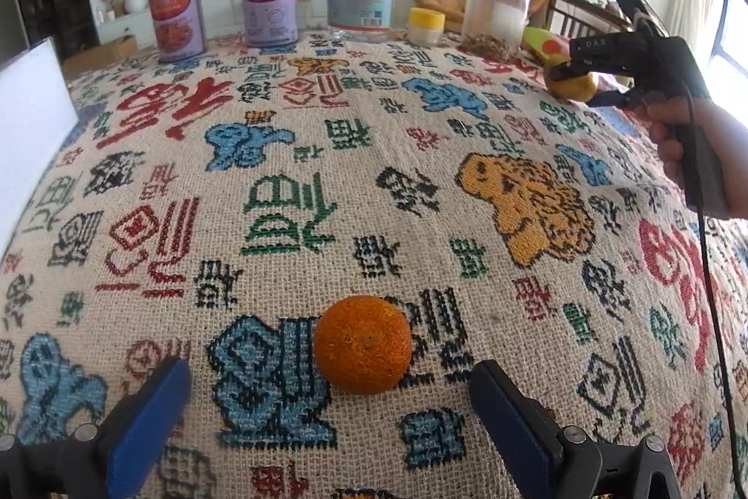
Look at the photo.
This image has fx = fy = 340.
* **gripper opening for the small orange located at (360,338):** 0.030 m
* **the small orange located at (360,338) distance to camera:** 0.095 m
